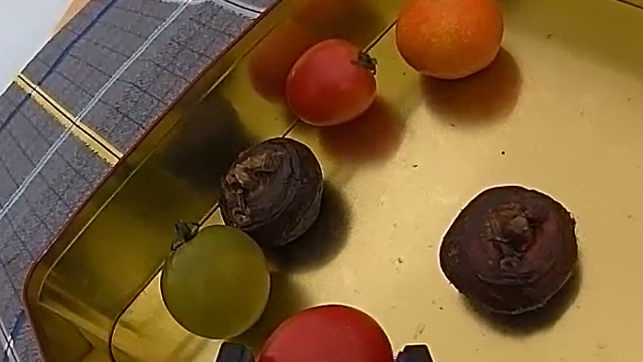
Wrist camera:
Seen from the camera, the small red tomato lies at a depth of 207 mm.
The real width of the small red tomato is roughly 35 mm.
